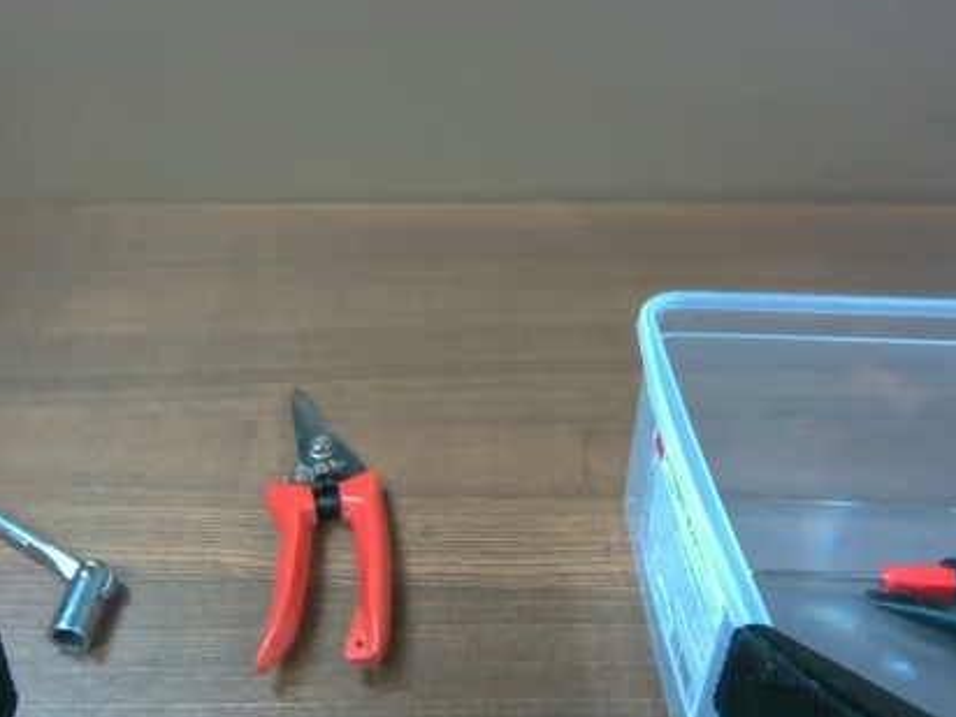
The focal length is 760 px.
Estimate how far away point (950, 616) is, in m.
0.274
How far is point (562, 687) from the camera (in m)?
0.267
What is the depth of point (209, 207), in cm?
61.8
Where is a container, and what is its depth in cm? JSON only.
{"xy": [875, 430], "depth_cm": 31.3}
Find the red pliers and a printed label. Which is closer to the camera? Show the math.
Red pliers: at (330, 488), depth ≈ 33.8 cm
Printed label: at (681, 555), depth ≈ 21.2 cm
Comparison: 21.2 < 33.8
Answer: printed label
